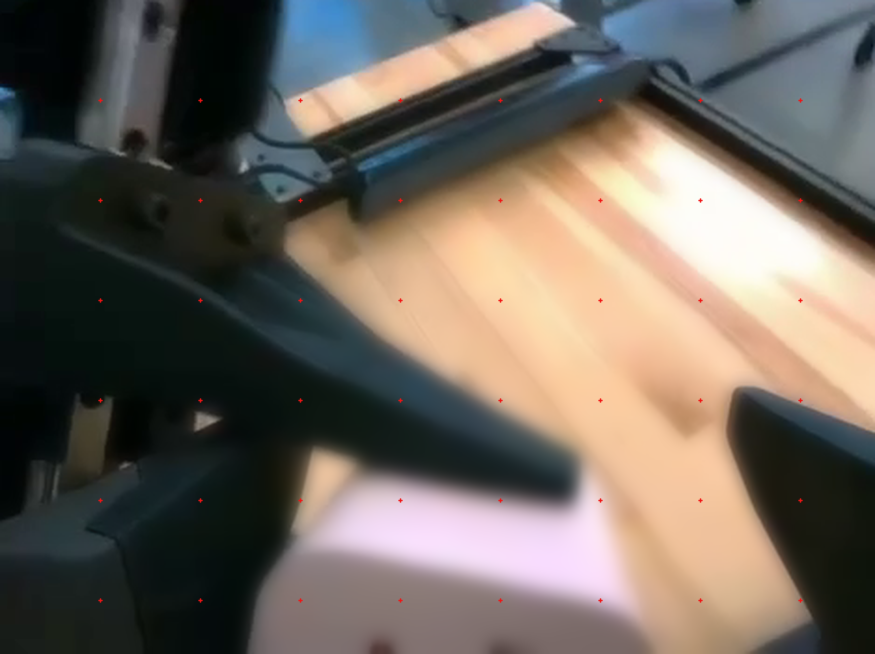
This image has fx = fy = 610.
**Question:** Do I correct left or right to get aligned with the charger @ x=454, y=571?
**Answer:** From the hand's current position, the charger @ x=454, y=571 is to the left.

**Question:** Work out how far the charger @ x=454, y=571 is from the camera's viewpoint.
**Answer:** Looking through the camera, the charger @ x=454, y=571 is about 58 millimeters away.

